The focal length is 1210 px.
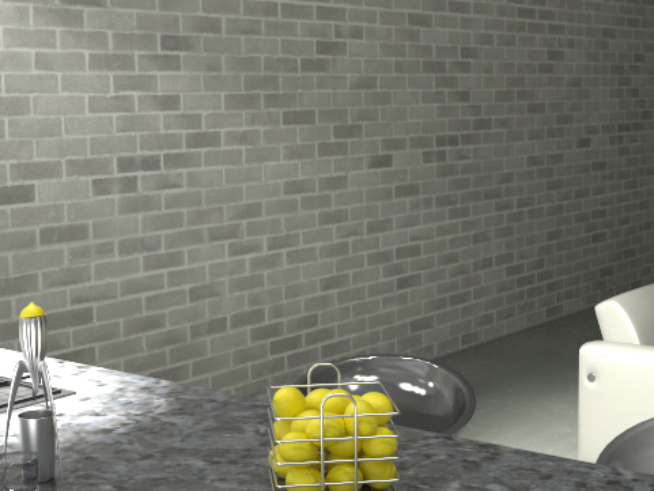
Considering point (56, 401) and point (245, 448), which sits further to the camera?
point (56, 401)

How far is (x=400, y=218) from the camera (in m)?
6.79

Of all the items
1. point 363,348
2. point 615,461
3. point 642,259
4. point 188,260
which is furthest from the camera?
point 642,259

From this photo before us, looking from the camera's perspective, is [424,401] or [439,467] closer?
[439,467]

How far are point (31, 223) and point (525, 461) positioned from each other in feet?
10.5

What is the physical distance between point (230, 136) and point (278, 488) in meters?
3.89

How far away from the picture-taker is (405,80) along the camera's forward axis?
673cm

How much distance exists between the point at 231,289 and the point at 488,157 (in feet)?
7.87

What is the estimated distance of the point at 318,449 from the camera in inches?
75.5

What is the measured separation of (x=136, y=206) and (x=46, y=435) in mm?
3349

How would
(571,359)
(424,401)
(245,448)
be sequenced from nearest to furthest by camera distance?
(245,448) < (424,401) < (571,359)

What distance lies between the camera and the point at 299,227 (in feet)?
20.0

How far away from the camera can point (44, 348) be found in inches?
76.1

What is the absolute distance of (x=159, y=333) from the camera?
212 inches

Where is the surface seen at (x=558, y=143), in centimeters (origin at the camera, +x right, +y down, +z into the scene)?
(158, -70, 818)

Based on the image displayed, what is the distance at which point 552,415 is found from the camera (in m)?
5.90

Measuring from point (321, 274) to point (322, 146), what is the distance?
662mm

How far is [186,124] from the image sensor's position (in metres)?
5.44

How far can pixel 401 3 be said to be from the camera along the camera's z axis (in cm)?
665

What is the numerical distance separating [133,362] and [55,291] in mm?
551

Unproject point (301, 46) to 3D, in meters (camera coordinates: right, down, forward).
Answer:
(-0.13, -0.99, 6.01)

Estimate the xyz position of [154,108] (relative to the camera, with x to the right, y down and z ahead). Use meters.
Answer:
(-0.75, -0.60, 5.28)

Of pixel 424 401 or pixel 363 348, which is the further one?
pixel 363 348
